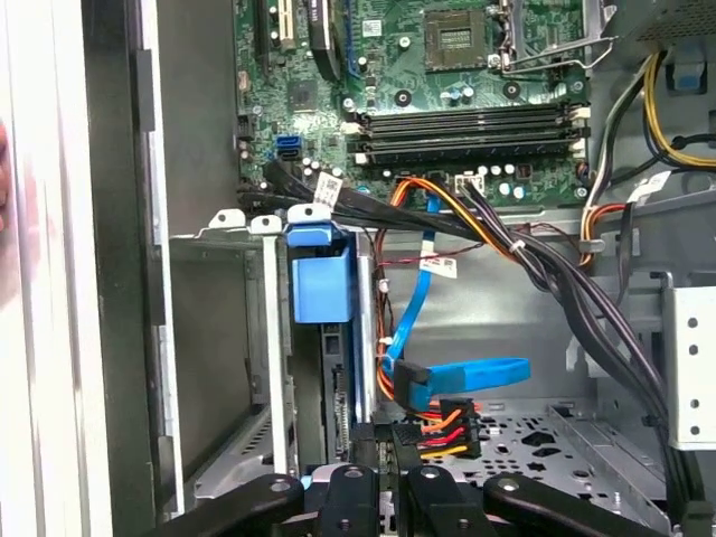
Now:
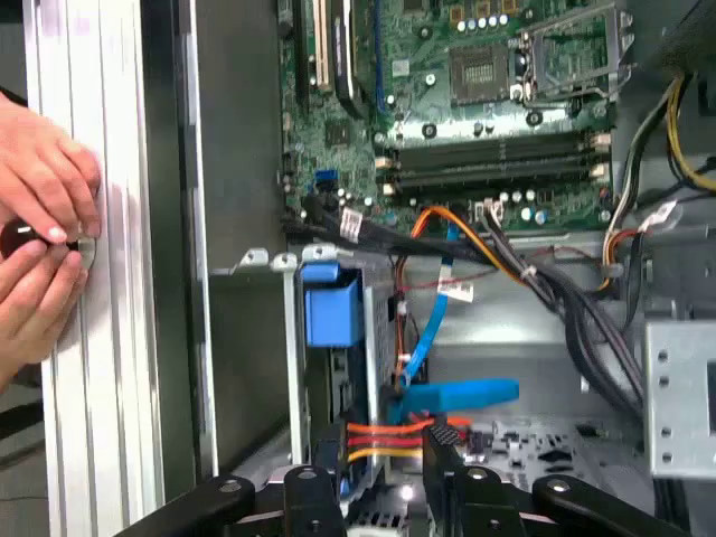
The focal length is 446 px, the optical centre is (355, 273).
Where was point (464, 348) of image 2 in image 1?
[440, 330]
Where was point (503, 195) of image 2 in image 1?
[482, 168]
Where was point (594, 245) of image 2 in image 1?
[569, 222]
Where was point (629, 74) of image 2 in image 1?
[609, 47]
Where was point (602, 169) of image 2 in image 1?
[580, 144]
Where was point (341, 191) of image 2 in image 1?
[307, 160]
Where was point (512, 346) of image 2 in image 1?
[486, 328]
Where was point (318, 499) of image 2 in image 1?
on the gripper
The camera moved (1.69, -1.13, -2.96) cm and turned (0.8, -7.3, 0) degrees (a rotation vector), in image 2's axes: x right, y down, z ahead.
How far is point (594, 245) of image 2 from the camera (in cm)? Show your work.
Same point in image 1: (569, 222)
Lens distortion: small
Corrected for the turn = (569, 222) rotated by (-0.8, 7.3, 0) degrees = (643, 225)
Parallax in x = 643 − 594 = 49 px
Pixels from centre = 643 − 355 = 288 px
Depth = (focal length × move right − pixels from centre × move ahead) / parallax = (446 × 1.69 − 288 × (-2.96)) / 49 = (753.74 − (-852.48)) / 49 = 1606.22 / 49 = 32.8 cm
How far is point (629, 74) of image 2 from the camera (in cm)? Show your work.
Same point in image 1: (609, 47)
Lens distortion: small
Corrected for the turn = (609, 47) rotated by (-0.8, 7.3, 0) degrees = (688, 36)
Parallax in x = 688 − 629 = 59 px
Pixels from centre = 688 − 355 = 333 px
Depth = (focal length × move right − pixels from centre × move ahead) / parallax = (446 × 1.69 − 333 × (-2.96)) / 59 = (753.74 − (-985.68)) / 59 = 1739.42 / 59 = 29.5 cm
